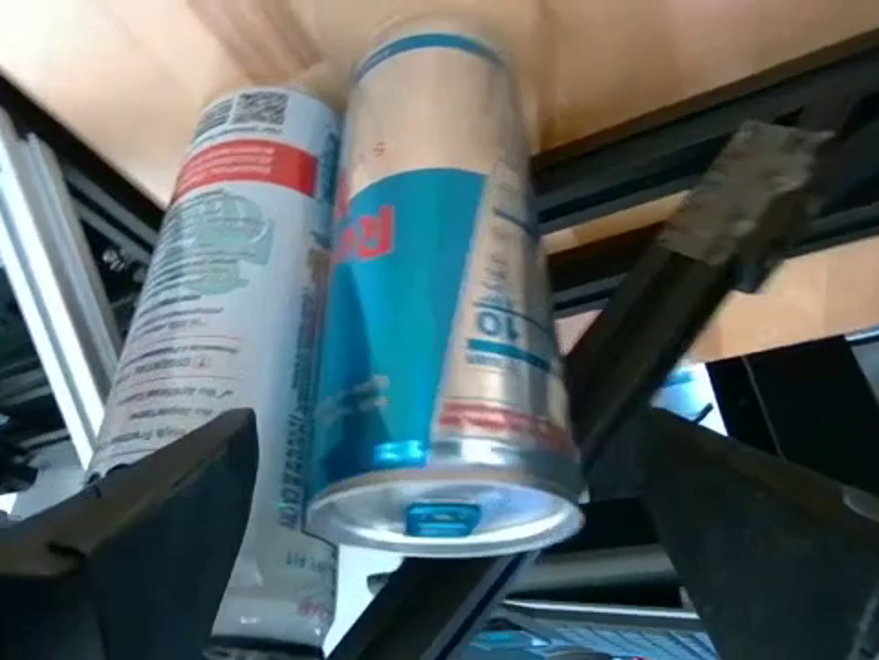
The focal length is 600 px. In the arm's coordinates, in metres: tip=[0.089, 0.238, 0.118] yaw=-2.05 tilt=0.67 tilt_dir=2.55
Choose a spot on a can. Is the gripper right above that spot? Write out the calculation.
Can: pixel (445, 479)
Spot straight below the gripper: (457, 429)
Offset right in the picture ≈ -0.001 m
Offset up in the picture ≈ 0.005 m (measured in the arm's xy plane; from this camera angle, the point appears below the landing spot)
Picture right, in the arm's axes = (cos(yaw), sin(yaw)) = (cos(-2.05), sin(-2.05)) = (-0.461, -0.887)
Picture up, in the arm's axes = (-sin(yaw), cos(yaw)) = (0.887, -0.461)
Move = offset right × picture right + offset up × picture up = -0.001 × (-0.461, -0.887) + 0.005 × (0.887, -0.461) = (0.005, -0.001) m
Goal = tip + move = (0.089, 0.238) + (0.005, -0.001) = (0.094, 0.237) m
Length of the move = √(0.005² + (-0.001)²) = 0.005 m
Lined up (within 0.02 m)? 0.005 < 0.02, so yes
